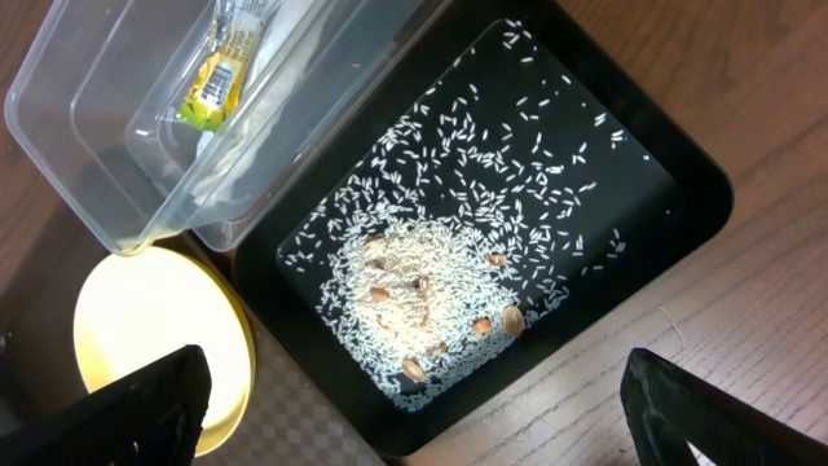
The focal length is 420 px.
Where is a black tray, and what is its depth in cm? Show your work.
Pixel: (397, 431)
Edges: (316, 384), (627, 76)
Size in pixels = √((627 - 316)² + (384 - 76)²) = 438 px
Actual size ≈ 29.4 cm
Depth = focal length · actual size / size in pixels = 420 · 29.4 / 438 = 28.2 cm
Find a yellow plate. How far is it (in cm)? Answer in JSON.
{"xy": [157, 306], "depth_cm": 36.6}
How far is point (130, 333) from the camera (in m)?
0.379
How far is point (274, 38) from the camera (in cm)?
28.2
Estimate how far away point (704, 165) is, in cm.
22.7
